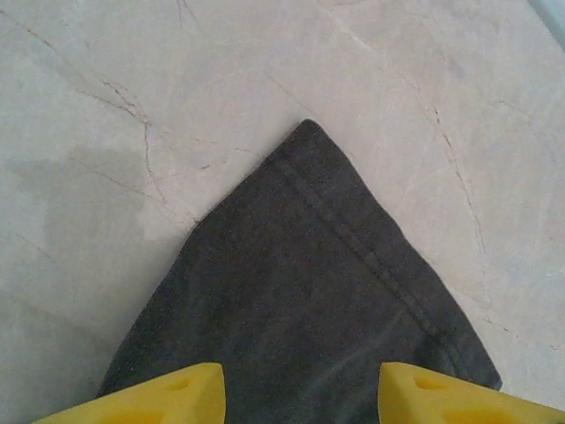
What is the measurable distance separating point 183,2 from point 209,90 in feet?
0.09

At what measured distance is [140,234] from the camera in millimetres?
137

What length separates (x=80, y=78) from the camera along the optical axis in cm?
12.8

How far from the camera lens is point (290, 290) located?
0.16m

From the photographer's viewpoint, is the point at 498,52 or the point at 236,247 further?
the point at 498,52

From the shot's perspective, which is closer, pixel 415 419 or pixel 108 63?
pixel 415 419

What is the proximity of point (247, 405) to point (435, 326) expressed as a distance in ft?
0.30

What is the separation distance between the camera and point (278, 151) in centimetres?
15.2

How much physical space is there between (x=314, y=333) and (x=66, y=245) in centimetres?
9.4

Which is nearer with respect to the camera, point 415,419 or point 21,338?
point 415,419

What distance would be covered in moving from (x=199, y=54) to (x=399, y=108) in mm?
85

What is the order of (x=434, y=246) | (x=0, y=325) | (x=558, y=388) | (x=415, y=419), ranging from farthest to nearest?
(x=558, y=388), (x=434, y=246), (x=0, y=325), (x=415, y=419)

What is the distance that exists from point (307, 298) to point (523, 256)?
0.424 ft

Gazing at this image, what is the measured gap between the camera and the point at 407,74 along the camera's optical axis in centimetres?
17.5

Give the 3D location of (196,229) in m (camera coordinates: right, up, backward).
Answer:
(-0.029, -0.006, -0.142)

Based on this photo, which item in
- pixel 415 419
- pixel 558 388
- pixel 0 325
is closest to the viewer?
pixel 415 419

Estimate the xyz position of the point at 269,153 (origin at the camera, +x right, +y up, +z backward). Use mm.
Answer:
(-5, 21, -153)

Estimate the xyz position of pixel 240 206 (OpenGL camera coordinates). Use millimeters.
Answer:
(-15, 2, -148)

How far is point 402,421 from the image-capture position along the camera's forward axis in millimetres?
71

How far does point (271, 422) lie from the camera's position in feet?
0.52

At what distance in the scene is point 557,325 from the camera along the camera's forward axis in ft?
0.75

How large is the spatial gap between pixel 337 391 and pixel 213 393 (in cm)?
10.3

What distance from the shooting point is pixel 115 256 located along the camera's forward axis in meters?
0.13
